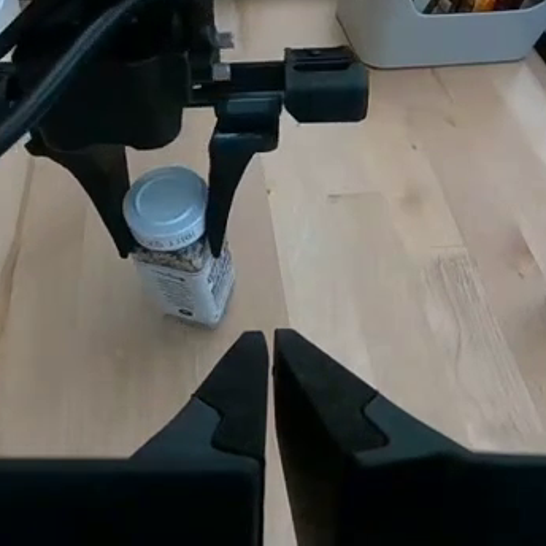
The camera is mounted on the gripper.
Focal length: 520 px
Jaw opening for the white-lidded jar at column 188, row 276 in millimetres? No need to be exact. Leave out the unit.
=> 41
